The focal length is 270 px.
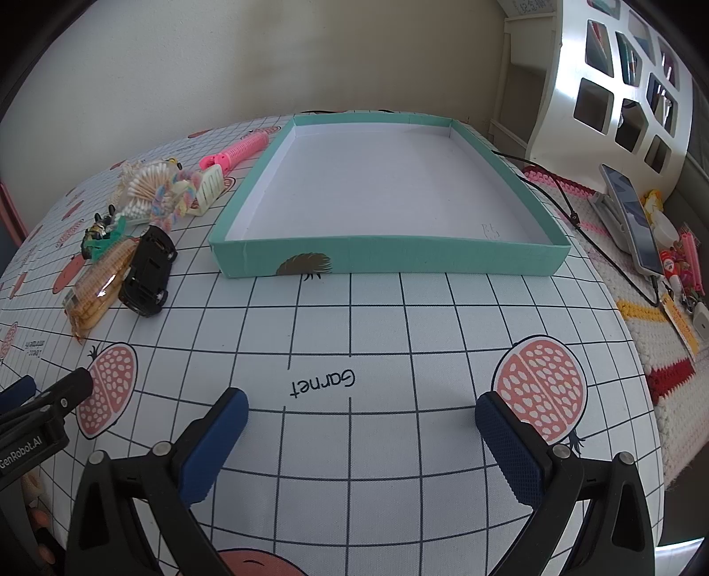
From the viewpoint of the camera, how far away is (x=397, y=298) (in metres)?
0.151

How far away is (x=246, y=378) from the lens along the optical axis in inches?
4.77

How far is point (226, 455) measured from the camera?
0.267 ft

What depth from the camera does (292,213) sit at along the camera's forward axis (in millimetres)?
197

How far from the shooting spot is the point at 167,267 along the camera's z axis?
0.525 ft

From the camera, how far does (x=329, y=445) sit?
0.104 metres

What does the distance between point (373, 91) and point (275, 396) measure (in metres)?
0.616

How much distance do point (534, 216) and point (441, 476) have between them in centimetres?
19.8

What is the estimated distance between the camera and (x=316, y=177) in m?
0.232

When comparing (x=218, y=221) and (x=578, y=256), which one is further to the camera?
(x=578, y=256)

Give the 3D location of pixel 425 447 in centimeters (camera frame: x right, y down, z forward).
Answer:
(2.8, 5.7, 10.3)

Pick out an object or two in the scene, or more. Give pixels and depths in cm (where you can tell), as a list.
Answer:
- white shelf [620, 89]
- shallow teal box [389, 256]: 14.8 cm
- pink hair roller [237, 153]: 26.1 cm
- phone [634, 216]
- white grid cloth [354, 337]: 13.5 cm

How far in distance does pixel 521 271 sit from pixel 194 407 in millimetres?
208

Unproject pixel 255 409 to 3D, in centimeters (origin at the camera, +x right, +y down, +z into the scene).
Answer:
(-4.7, 4.4, 11.2)

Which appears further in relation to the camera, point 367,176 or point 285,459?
point 367,176

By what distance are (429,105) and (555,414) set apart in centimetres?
62.5

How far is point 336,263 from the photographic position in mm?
151

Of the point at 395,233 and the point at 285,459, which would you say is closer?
the point at 285,459
